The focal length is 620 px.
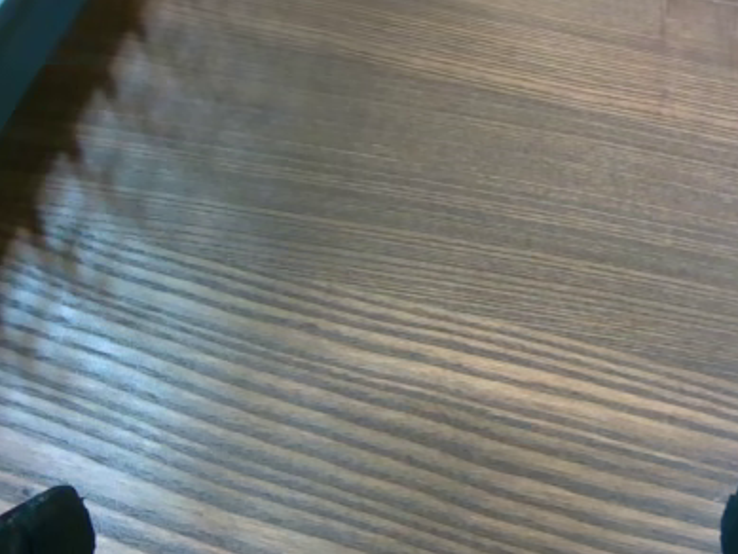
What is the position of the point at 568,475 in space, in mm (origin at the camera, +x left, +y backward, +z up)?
(-66, -196, -65)

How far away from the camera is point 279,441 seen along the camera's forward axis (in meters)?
0.201

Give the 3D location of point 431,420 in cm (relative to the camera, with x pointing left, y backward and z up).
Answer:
(-2.1, -20.5, -4.8)

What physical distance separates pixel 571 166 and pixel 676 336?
85 millimetres

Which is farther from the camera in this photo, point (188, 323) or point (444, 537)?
point (188, 323)

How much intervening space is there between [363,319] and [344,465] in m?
0.052

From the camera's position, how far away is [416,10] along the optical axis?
308 mm

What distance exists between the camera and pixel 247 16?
301mm

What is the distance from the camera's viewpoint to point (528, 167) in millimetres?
260

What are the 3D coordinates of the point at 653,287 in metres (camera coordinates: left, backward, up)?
(-0.111, -0.233, -0.004)

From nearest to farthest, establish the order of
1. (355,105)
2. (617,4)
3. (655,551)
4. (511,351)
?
(655,551)
(511,351)
(355,105)
(617,4)

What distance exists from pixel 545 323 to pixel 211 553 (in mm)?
136

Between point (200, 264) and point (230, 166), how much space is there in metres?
0.047

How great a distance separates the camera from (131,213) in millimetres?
243

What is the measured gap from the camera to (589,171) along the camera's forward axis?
261 millimetres

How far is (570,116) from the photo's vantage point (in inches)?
10.88

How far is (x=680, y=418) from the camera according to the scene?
20.7cm

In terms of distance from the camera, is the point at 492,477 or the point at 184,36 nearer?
the point at 492,477

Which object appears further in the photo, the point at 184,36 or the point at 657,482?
the point at 184,36

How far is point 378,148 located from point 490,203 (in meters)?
0.053

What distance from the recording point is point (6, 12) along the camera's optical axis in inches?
9.17

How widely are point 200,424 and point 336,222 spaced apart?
0.296ft

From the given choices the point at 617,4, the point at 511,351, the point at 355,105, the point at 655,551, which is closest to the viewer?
the point at 655,551
